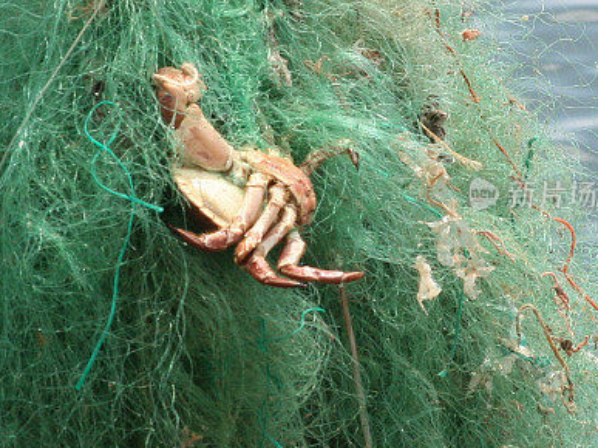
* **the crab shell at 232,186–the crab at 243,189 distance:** 0.01 meters
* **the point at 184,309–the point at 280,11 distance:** 0.29 meters
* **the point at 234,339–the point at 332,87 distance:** 0.25 meters
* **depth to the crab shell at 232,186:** 2.32 meters
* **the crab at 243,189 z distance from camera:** 2.32 meters
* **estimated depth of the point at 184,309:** 2.37 meters
